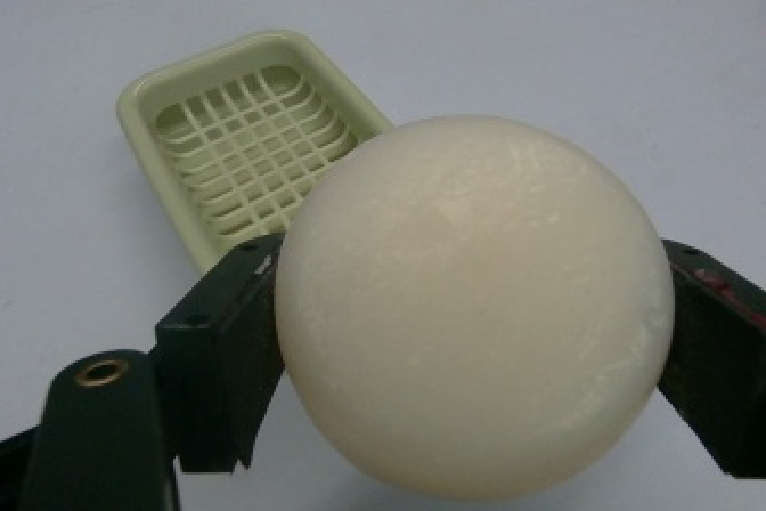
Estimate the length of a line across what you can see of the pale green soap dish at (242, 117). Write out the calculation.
Actual span ≈ 8.4 cm
Edges: (151, 186), (348, 79)
Span in the image = √((348 − 151)² + (186 − 79)²) = 224 px
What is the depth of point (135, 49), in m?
0.263
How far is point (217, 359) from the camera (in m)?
0.065
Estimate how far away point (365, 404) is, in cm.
6.9
